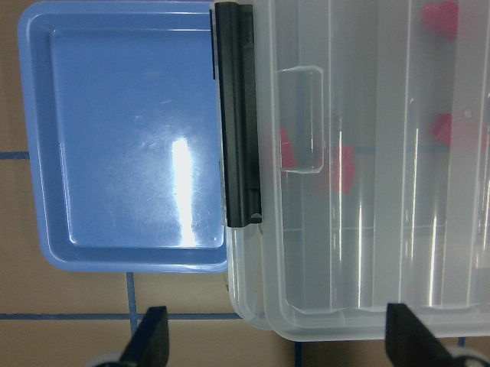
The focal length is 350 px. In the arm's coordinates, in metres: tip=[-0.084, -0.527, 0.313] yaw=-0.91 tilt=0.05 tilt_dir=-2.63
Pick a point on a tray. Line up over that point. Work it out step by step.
Tray: at (130, 146)
Going straight down, the gripper lands at: (264, 228)
Error right in the image ≈ -0.166 m
Error up in the image ≈ 0.062 m
Image right, in the arm's axes = (cos(yaw), sin(yaw)) = (cos(-0.91), sin(-0.91)) = (0.614, -0.790)
Image up, in the arm's axes = (-sin(yaw), cos(yaw)) = (0.790, 0.614)
Move = error right × image right + error up × image up = -0.166 × (0.614, -0.790) + 0.062 × (0.790, 0.614) = (-0.053, 0.169) m
New position = tip + move = (-0.084, -0.527) + (-0.053, 0.169) = (-0.137, -0.358) m
Distance to move = √((-0.053)² + 0.169²) = 0.177 m
Already lined up (within 0.02 m)? 0.177 ≥ 0.02, so no
